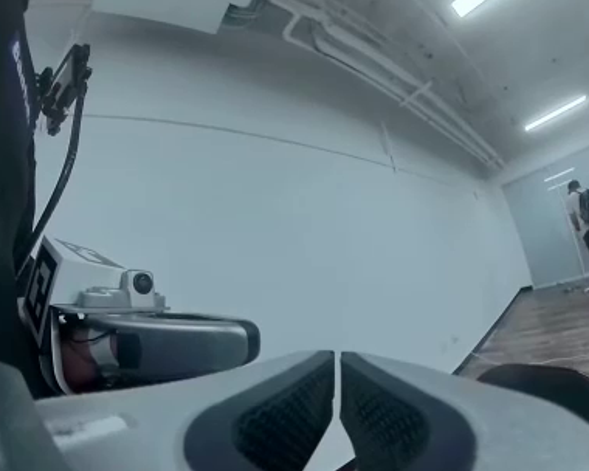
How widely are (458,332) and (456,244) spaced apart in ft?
3.280

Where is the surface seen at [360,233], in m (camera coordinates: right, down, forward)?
(0.455, -0.016, 1.577)

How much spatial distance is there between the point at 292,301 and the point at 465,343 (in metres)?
1.920

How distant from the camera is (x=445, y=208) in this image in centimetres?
235.5

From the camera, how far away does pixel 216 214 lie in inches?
46.41

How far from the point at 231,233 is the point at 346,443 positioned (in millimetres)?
1305

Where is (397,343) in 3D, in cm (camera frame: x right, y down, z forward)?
(69.1, 75.6, 142.9)

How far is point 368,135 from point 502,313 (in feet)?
10.136

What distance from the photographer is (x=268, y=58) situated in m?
1.723

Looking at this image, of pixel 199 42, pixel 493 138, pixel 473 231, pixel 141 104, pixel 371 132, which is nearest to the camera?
pixel 141 104

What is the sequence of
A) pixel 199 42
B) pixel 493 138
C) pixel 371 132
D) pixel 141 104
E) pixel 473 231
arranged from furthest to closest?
pixel 493 138, pixel 473 231, pixel 371 132, pixel 199 42, pixel 141 104

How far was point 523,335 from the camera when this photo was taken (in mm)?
1702

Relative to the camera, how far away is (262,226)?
1268 mm

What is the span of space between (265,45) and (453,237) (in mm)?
2727

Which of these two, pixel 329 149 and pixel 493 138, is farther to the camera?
pixel 493 138

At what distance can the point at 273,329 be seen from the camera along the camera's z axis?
1.119 metres

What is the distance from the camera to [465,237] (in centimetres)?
241.6

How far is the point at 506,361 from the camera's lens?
1.430m

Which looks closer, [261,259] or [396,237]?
[261,259]

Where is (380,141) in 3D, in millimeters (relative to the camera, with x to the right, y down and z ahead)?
(817, -928, 2088)

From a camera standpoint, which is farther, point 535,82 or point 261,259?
point 535,82

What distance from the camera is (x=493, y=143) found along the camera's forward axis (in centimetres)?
337.2

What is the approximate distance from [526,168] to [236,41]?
16.284ft
